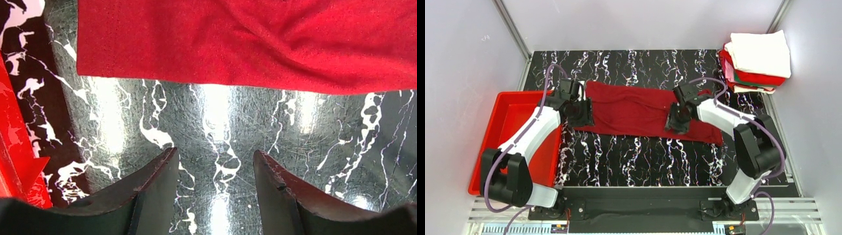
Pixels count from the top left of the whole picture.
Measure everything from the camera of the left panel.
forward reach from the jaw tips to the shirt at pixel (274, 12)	12.1 cm
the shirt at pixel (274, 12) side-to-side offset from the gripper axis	4.5 cm to the right
